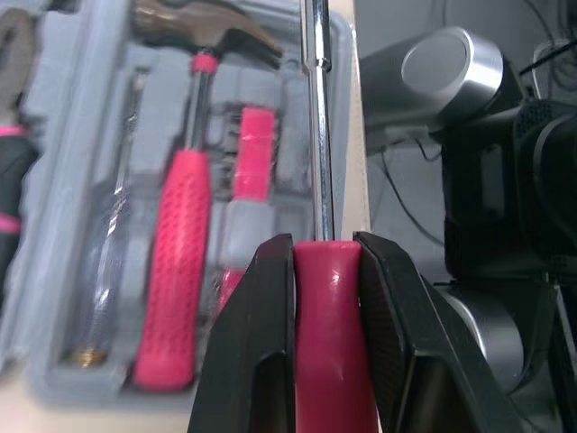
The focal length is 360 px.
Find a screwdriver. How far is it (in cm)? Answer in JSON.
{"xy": [95, 327], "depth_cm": 13.9}
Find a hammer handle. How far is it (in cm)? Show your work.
Location: (165, 360)
Endpoints: (162, 390), (186, 150)
Size in the image = sqrt((186 - 162)**2 + (390 - 150)**2) = 241 px
True size ~ 10.0 cm
Distance from the camera = focal length * true size / size in the image = 360 * 10.0 / 241 = 14.9 cm
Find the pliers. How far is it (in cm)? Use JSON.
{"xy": [19, 153], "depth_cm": 14.3}
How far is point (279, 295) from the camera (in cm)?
6.9
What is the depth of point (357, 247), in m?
0.087
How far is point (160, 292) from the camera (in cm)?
14.5
